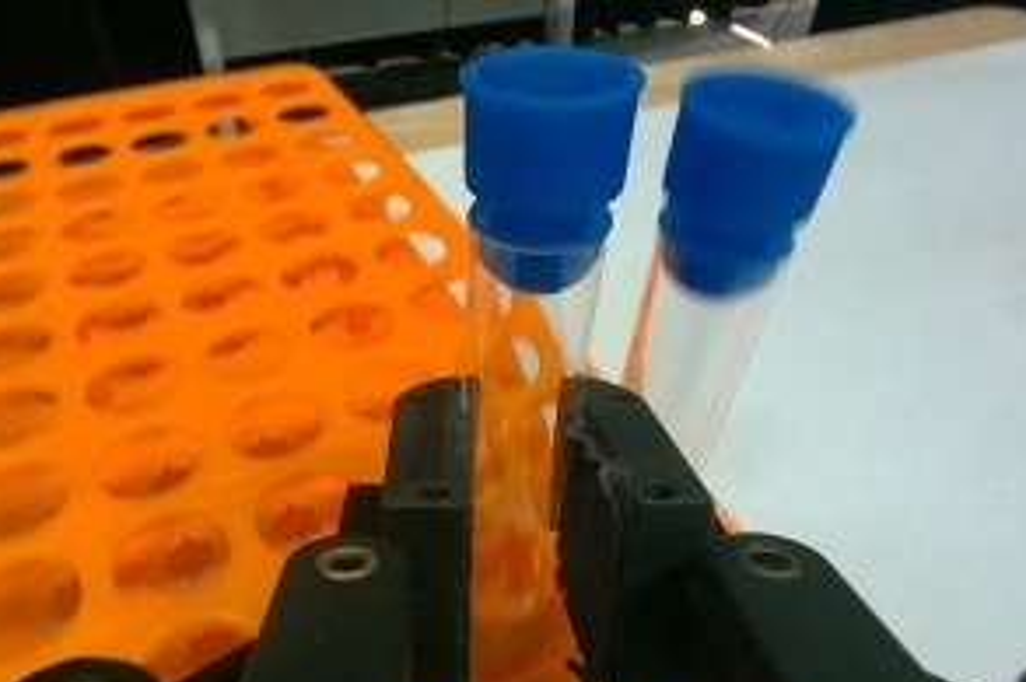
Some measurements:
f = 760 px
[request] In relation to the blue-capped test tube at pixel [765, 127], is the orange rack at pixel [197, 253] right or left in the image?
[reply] Left.
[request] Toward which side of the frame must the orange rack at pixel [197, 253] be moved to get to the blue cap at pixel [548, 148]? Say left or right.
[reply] Right.
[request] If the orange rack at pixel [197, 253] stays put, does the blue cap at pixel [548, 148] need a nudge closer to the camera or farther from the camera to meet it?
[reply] Farther.
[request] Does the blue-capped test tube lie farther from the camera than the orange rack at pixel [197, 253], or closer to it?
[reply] Closer.
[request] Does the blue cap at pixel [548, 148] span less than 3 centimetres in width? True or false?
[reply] True.
